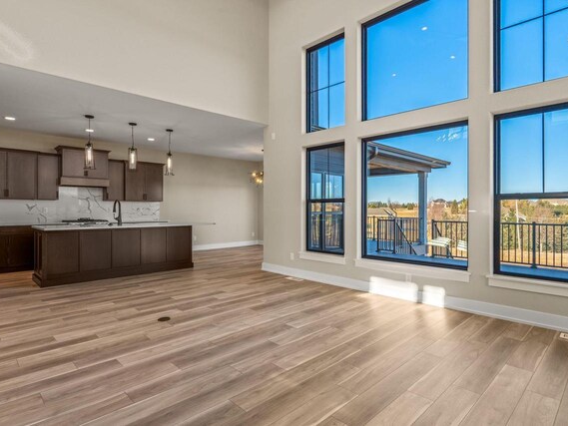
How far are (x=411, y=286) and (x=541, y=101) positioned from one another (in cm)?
246

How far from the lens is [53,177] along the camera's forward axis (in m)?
6.75

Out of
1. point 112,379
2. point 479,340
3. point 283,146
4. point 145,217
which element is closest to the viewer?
point 112,379

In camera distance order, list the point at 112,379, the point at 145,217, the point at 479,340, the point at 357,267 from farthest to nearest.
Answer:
the point at 145,217
the point at 357,267
the point at 479,340
the point at 112,379

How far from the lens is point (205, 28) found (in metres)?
5.19

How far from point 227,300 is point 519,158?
12.3ft

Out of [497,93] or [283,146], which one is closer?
[497,93]

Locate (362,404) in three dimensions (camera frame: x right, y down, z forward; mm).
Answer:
(474, 1150, 1943)

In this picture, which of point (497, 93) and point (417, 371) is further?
point (497, 93)

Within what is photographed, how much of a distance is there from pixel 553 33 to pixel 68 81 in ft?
18.0

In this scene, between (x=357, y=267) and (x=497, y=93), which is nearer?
(x=497, y=93)

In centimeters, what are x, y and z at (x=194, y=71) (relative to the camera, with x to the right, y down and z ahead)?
(-140, -221, 509)

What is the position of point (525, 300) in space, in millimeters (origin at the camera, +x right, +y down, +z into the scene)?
(2484, 903, 3310)

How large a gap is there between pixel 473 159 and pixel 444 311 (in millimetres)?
1770

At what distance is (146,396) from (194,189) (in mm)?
7643

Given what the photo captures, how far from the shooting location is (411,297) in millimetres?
4142

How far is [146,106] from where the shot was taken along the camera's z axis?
499 centimetres

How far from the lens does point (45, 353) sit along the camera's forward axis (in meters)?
2.66

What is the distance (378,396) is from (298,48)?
5.31 m

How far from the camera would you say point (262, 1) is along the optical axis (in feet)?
19.7

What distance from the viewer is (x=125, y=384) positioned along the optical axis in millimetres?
2176

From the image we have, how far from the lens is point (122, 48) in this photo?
4.38 metres

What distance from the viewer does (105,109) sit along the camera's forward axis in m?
5.18
